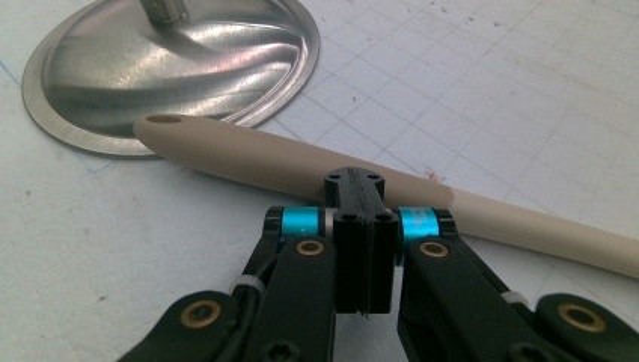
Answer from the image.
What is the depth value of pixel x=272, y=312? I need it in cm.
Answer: Looks like 5.1 centimetres.
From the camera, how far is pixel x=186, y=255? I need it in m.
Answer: Close to 0.112 metres.
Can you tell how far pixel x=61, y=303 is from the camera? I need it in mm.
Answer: It's 103 millimetres away.
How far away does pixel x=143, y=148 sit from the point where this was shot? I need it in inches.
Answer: That's 5.3 inches.
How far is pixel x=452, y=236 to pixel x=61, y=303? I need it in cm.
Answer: Roughly 12.0 centimetres.
